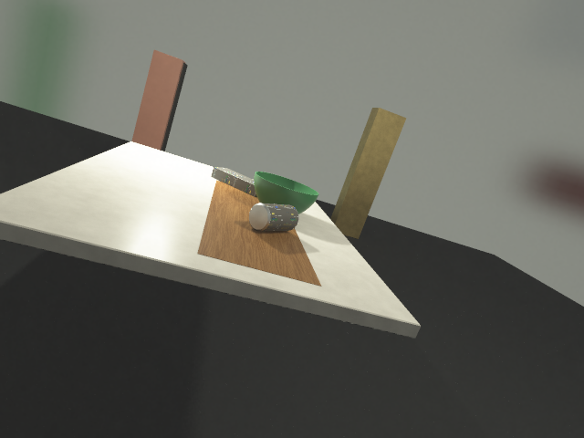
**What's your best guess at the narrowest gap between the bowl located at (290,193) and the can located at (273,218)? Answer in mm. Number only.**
93

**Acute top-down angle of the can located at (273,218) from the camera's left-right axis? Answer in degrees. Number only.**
52

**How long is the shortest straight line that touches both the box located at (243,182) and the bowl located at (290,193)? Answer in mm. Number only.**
18

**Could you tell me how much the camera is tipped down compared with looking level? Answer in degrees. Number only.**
13

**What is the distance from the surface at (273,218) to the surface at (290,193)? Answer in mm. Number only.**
214

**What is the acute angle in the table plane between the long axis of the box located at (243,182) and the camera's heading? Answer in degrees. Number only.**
66

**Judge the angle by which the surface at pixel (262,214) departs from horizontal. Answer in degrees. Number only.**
89

